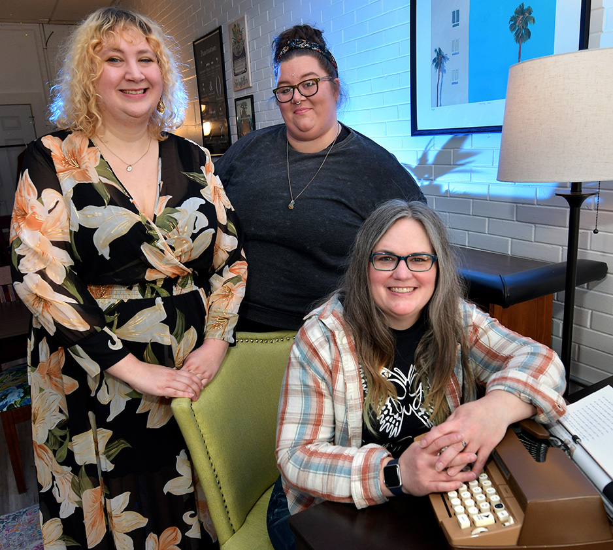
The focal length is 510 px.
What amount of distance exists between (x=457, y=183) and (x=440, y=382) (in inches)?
57.7

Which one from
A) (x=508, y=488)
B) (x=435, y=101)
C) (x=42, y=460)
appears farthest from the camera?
(x=435, y=101)

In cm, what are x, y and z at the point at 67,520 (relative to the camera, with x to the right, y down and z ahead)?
(-73, 74, 154)

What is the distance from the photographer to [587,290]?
6.35ft

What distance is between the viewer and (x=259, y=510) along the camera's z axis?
1.36 metres

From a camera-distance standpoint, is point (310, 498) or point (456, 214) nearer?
point (310, 498)

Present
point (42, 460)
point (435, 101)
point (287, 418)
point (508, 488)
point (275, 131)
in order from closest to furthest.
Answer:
point (508, 488) < point (287, 418) < point (42, 460) < point (275, 131) < point (435, 101)

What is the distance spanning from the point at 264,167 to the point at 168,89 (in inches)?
16.9

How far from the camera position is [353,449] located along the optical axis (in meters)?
1.01

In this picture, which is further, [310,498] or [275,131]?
[275,131]

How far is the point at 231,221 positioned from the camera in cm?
159

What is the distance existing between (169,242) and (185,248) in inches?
2.1

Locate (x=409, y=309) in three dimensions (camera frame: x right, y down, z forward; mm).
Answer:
(237, 78, 1169)

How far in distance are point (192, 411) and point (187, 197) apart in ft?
2.07

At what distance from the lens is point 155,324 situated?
143cm

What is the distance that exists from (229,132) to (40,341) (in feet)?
12.0

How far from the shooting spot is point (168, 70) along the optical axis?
1.50 m

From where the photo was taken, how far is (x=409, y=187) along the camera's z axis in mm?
1815

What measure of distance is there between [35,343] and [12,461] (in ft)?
4.45

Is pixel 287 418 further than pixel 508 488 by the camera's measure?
Yes

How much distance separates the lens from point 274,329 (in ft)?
6.02

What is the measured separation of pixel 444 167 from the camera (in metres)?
2.47

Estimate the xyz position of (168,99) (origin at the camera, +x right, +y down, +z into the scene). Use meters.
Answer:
(-0.42, -0.54, 1.56)
